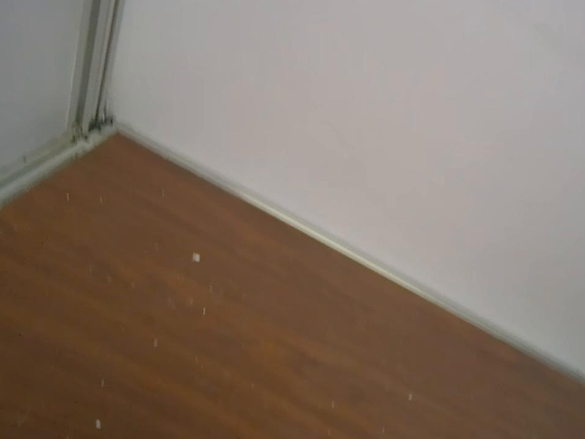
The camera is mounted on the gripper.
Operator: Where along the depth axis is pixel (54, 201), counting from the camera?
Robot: 35.7 centimeters
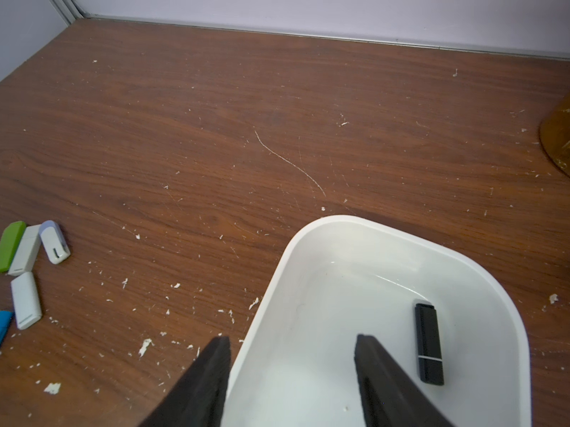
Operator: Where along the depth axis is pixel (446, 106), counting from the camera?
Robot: 35.0 centimeters
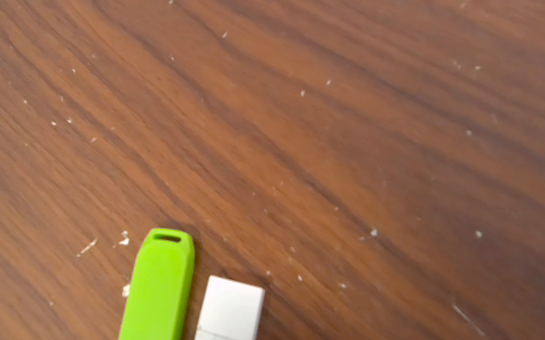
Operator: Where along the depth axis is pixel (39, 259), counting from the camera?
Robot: 11.3 centimeters
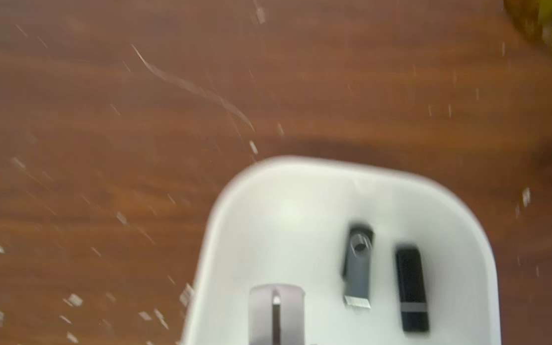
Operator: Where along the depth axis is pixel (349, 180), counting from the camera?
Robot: 21.8 centimeters
